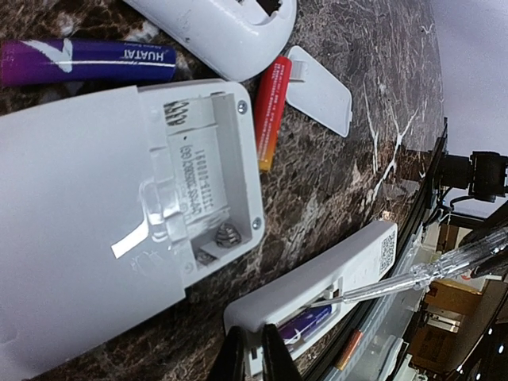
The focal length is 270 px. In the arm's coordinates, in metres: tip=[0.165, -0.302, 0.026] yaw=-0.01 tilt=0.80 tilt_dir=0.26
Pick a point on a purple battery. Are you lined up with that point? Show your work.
Purple battery: pixel (30, 61)
Going straight down, the gripper lands at: (226, 317)
Offset right in the image ≈ -0.056 m
Offset up in the image ≈ 0.091 m
Image right, in the arm's axes = (cos(yaw), sin(yaw)) = (cos(-0.01), sin(-0.01)) = (1.000, -0.010)
Image up, in the arm's axes = (-sin(yaw), cos(yaw)) = (0.010, 1.000)
Move = offset right * image right + offset up * image up = -0.056 * (1.000, -0.010) + 0.091 * (0.010, 1.000) = (-0.055, 0.092) m
Target = tip + move = (0.165, -0.302) + (-0.055, 0.092) = (0.110, -0.210) m
Distance to move = sqrt((-0.055)^2 + 0.092^2) = 0.107 m
Lined up (within 0.02 m)? 0.107 >= 0.02, so no
